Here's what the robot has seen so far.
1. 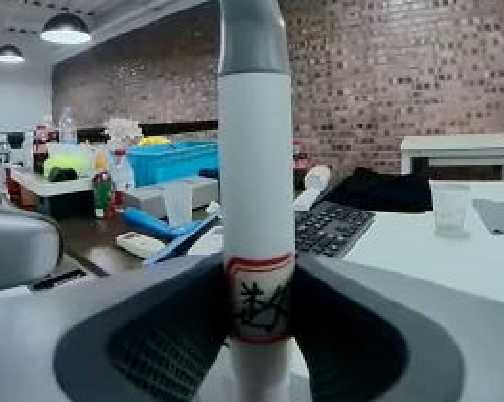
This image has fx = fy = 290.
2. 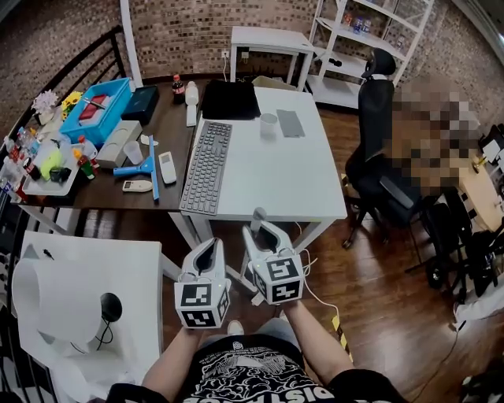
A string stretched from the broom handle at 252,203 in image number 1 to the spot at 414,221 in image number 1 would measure 23.4 in.
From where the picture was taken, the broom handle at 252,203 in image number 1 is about 3.5 in away.
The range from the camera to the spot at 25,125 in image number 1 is 177.3 in.
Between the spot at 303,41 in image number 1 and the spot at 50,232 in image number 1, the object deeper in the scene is the spot at 303,41 in image number 1.
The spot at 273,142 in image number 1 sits 3.3 in from the camera.
